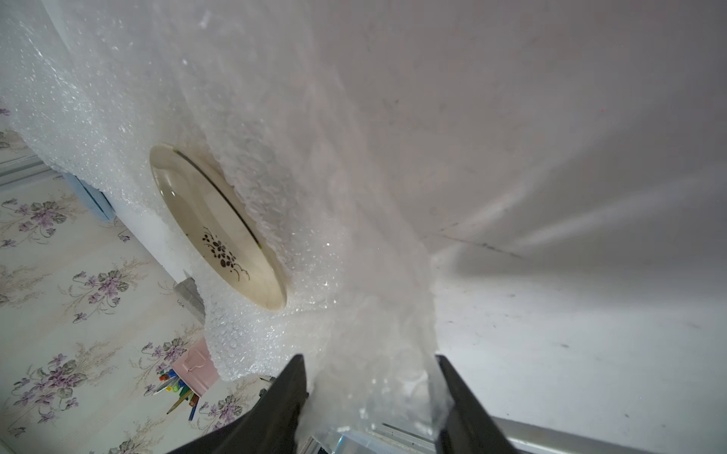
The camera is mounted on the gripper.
**Question:** Looking at the image, is the cream plate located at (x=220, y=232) situated on the gripper's left or right? Reply in plain English.
**Answer:** Looks like left.

**Question:** By how much should the gripper move forward to bring its tips level with the cream plate? Reply in plain English.
**Answer:** I'd say 14.7 centimetres.

